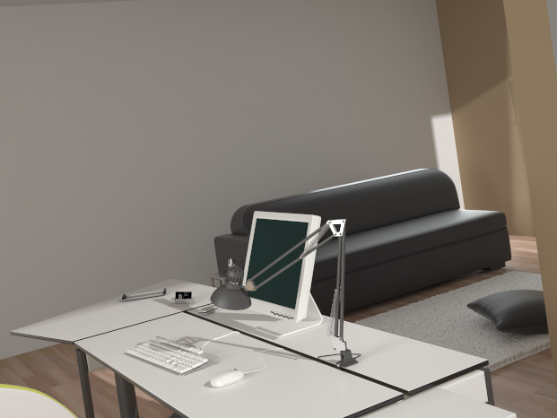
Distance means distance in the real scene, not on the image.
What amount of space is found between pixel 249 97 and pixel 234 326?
4.13 metres

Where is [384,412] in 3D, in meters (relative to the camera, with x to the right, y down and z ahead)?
(0.28, 0.54, 2.14)

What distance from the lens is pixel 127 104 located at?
654cm

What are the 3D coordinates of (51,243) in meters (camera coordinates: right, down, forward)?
(-1.75, 0.26, 6.30)

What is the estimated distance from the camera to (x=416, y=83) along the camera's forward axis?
7976 millimetres

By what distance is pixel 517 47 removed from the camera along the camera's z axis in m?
3.50

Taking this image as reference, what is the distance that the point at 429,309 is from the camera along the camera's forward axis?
5.50 meters

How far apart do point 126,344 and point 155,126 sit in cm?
370

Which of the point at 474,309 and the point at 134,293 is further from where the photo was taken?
the point at 474,309

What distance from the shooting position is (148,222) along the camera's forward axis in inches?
262

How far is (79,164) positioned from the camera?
638 centimetres

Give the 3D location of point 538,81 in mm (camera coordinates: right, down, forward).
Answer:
(1161, -568, 3426)

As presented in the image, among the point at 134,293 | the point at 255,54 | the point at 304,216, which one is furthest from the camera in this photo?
the point at 255,54

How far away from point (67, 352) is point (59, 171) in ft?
4.53

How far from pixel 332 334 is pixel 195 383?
1.50ft

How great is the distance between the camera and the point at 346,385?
7.67 ft

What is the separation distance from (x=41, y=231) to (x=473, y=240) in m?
3.37

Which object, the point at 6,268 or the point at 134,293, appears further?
the point at 6,268

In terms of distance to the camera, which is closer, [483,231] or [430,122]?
[483,231]

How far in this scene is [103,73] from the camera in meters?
6.44

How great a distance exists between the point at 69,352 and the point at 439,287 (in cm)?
282

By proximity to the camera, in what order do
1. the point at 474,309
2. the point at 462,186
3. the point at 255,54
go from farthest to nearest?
the point at 462,186 > the point at 255,54 > the point at 474,309

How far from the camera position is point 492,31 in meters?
7.46
